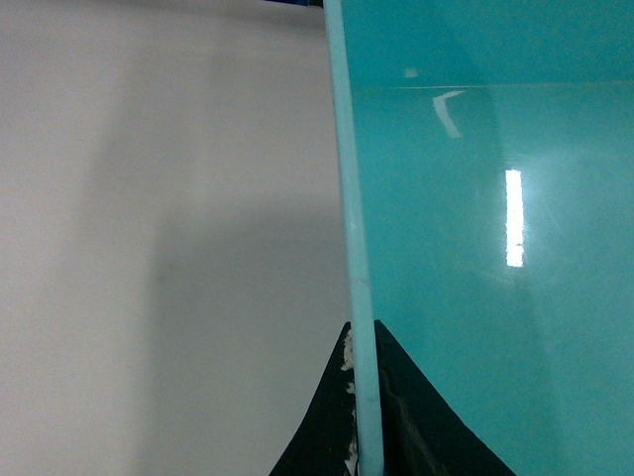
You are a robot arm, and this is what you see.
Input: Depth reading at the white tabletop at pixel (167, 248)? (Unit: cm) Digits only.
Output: 26.2
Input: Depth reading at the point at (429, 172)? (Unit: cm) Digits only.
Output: 18.7
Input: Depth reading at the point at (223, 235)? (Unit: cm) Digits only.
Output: 27.1
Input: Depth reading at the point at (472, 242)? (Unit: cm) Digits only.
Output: 17.9
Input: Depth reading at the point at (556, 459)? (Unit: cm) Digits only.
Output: 15.6
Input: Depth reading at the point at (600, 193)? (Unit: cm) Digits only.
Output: 19.0
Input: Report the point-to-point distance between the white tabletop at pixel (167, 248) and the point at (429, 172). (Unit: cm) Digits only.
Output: 17.3
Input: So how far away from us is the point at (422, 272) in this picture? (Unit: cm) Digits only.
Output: 17.4
